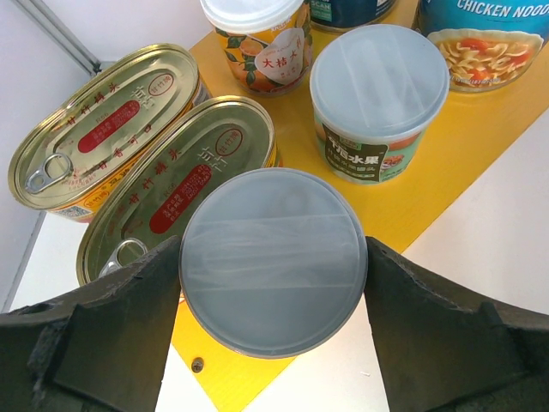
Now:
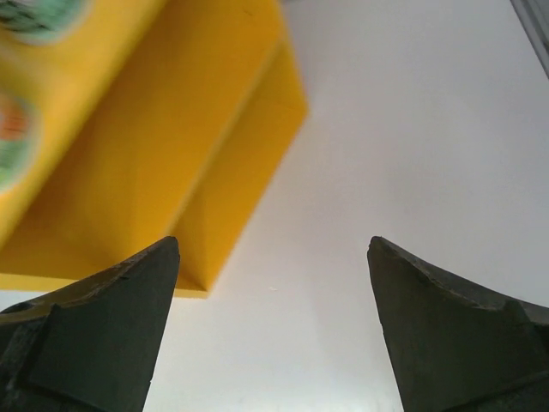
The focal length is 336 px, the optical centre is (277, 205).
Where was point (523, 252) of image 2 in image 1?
out of view
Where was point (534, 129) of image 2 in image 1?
out of view
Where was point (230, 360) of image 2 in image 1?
out of view
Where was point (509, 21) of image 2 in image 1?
out of view
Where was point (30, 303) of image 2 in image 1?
on the gripper
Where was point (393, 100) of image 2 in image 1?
[535, 229]
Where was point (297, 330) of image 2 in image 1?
out of view
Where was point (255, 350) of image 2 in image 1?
out of view
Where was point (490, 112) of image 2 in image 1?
out of view
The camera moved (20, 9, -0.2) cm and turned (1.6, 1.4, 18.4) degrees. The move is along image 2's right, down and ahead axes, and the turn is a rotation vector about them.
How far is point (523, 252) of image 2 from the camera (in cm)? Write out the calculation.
In image 1: out of view, so can't triangulate
Depth ≈ 42.7 cm
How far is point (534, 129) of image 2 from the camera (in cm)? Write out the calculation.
In image 1: out of view, so can't triangulate
Depth ≈ 46.5 cm
